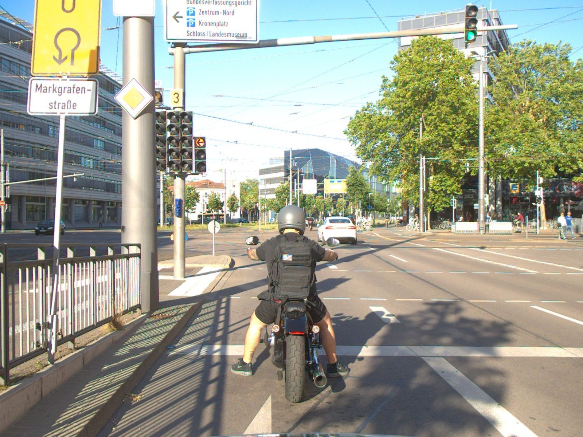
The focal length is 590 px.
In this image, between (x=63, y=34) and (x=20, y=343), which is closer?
(x=20, y=343)

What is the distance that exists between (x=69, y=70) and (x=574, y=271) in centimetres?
1622

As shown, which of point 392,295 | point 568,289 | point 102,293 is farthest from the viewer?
point 568,289

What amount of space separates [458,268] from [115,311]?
1346cm

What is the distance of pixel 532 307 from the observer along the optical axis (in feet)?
33.5

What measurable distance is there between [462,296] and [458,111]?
52382mm

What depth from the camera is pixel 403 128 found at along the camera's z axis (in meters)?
62.1

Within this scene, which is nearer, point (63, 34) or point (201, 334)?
point (63, 34)

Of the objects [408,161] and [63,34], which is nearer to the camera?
[63,34]

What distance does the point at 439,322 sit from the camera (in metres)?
8.81

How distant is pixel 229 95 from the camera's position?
2123 cm

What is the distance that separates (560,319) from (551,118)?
65.9 meters

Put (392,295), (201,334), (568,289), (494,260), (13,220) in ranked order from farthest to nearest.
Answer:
1. (13,220)
2. (494,260)
3. (568,289)
4. (392,295)
5. (201,334)

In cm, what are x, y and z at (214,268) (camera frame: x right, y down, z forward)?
(-221, 135, 1680)

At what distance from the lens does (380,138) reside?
6246 cm

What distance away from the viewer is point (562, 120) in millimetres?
61394

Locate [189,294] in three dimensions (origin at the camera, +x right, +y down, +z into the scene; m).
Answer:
(-1.94, 1.38, 11.16)

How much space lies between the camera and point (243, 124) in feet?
89.2

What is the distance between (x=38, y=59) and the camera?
16.9 ft

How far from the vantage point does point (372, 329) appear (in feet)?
26.6

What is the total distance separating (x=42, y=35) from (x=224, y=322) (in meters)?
4.64

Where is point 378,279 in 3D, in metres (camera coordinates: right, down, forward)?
(2.13, 1.44, 14.54)

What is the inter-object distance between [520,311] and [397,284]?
12.8ft
